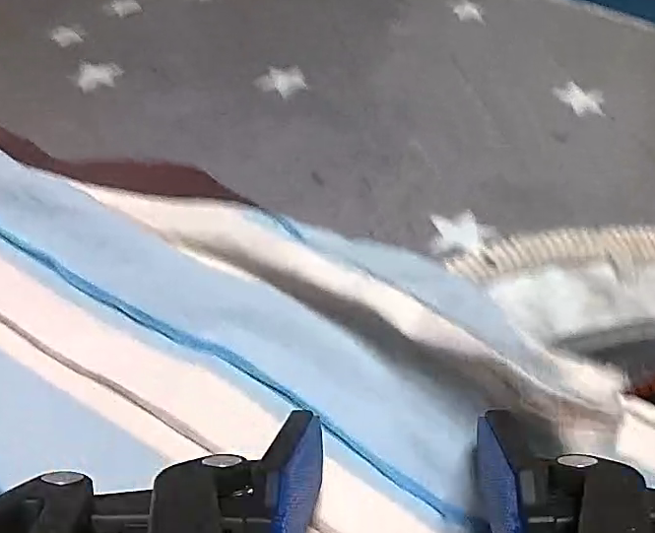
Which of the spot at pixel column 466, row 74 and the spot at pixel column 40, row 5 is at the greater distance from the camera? the spot at pixel column 40, row 5
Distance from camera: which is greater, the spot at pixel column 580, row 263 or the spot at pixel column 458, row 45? the spot at pixel column 458, row 45
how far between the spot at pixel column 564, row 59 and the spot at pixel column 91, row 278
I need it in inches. about 11.0 inches
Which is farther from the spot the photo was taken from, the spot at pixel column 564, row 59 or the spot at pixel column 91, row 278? the spot at pixel column 564, row 59
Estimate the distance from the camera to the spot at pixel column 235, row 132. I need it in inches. about 12.8 inches
